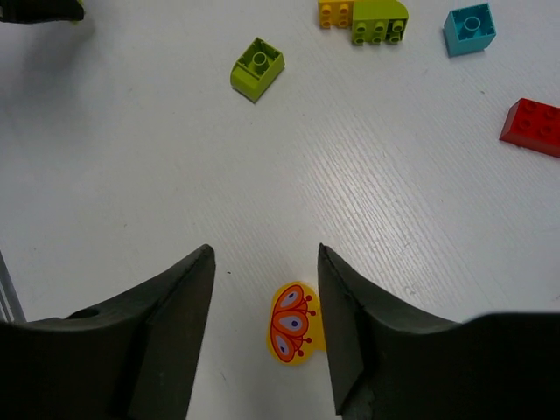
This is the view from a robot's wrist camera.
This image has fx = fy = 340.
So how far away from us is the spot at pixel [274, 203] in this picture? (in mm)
316mm

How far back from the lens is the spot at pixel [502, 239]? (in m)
0.282m

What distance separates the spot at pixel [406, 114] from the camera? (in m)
0.310m

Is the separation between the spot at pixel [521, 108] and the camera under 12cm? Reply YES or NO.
NO

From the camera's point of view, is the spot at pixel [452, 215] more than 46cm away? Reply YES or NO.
NO

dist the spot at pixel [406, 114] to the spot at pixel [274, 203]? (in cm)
14.5cm

